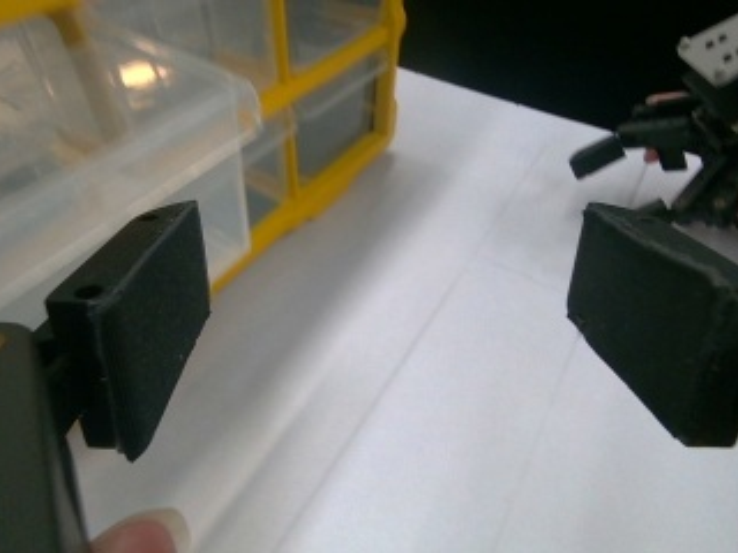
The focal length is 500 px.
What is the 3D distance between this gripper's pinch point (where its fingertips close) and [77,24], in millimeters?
173

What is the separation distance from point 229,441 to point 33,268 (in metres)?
0.176

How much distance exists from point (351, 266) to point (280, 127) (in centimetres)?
11.4

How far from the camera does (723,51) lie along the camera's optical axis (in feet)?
1.069

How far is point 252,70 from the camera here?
0.966 feet

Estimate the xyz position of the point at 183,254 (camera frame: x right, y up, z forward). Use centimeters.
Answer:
(-3.6, 0.4, 9.5)

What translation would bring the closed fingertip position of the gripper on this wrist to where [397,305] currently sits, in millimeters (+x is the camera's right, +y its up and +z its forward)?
(18, -25, 249)

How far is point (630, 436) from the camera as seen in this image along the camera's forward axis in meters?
0.299

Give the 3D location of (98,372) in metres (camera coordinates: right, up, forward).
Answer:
(-0.040, -0.014, 0.073)

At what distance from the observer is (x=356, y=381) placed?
314 mm

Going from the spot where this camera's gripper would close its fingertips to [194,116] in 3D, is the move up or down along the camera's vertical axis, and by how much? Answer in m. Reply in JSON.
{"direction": "up", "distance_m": 0.045}

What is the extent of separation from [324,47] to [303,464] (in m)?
0.268

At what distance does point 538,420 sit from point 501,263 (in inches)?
5.16

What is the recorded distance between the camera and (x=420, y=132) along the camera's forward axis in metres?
0.515

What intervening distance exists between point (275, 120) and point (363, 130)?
0.473 ft

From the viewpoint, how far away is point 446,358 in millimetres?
329

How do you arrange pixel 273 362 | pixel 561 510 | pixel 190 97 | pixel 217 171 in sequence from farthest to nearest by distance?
pixel 273 362
pixel 561 510
pixel 217 171
pixel 190 97

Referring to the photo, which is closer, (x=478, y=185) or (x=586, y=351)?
(x=586, y=351)

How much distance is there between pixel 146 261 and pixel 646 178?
1.659ft

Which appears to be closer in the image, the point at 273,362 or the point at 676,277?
the point at 676,277

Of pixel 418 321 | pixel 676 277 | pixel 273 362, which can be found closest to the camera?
pixel 676 277

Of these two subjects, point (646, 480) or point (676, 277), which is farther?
point (646, 480)

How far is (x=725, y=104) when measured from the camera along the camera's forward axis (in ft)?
1.103

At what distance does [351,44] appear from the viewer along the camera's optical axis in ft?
1.194

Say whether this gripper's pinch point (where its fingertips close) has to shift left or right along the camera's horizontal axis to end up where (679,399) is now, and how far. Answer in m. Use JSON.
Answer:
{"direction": "right", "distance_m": 0.048}

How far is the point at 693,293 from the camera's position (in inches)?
3.06

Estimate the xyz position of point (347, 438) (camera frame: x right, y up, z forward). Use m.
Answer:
(-0.013, -0.094, 0.289)
